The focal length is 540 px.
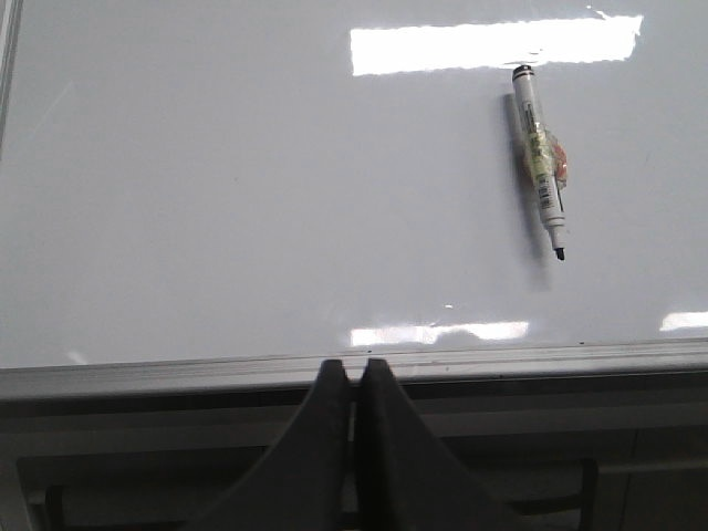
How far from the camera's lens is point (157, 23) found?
39.0 cm

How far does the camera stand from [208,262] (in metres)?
0.350

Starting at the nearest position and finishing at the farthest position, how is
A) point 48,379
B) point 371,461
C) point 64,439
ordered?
point 371,461
point 48,379
point 64,439

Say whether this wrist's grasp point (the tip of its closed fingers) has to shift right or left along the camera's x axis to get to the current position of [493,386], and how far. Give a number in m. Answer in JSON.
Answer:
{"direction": "right", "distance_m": 0.088}

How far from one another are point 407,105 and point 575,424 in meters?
0.254

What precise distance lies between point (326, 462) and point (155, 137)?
337mm

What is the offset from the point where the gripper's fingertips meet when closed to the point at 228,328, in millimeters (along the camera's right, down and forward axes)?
(-78, 20, 224)

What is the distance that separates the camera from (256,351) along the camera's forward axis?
13.33 inches

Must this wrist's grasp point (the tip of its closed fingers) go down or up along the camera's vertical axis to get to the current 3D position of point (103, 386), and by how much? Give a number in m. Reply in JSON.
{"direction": "down", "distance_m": 0.052}

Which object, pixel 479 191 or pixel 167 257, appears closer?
pixel 167 257

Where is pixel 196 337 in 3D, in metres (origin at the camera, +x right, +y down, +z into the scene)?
(-0.098, 0.058, 0.338)

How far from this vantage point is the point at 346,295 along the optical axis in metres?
0.351

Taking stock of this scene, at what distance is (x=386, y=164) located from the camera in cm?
37.5

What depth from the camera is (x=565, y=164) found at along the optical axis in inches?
14.58

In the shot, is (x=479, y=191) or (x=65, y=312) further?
(x=479, y=191)

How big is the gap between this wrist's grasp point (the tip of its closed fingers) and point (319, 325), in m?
0.231

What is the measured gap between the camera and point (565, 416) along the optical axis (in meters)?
0.377

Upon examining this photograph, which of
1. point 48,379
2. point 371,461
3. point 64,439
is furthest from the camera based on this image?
point 64,439

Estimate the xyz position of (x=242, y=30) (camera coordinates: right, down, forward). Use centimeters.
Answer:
(-8.0, -15.3, 39.3)

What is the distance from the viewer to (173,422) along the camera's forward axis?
344mm

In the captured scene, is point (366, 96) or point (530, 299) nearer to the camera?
point (530, 299)

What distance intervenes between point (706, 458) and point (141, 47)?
52.3 cm

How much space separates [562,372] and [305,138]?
0.742 feet

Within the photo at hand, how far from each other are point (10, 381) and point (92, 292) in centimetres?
6.6

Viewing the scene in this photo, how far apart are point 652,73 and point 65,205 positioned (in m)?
0.421

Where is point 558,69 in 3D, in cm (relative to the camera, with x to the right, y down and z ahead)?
(14.9, -12.8, 40.3)

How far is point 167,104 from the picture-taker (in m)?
0.375
